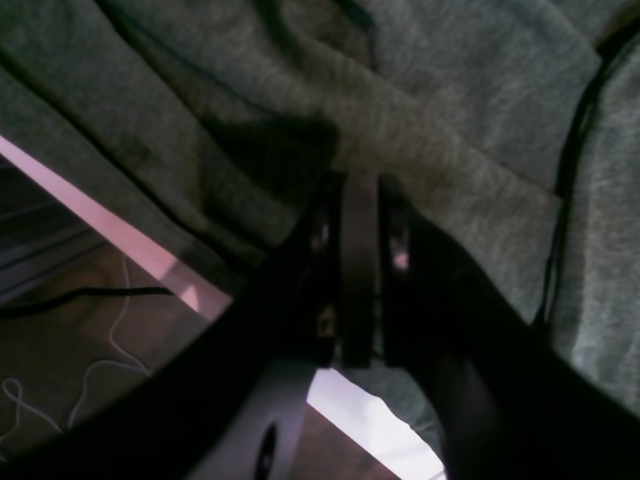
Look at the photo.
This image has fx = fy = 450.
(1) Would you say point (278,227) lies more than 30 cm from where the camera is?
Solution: no
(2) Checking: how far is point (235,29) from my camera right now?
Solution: 13 cm
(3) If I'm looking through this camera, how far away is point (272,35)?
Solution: 13 cm
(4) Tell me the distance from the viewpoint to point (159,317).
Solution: 104 cm
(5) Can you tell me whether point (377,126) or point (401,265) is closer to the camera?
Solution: point (401,265)
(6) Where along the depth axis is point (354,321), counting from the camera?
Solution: 9 cm
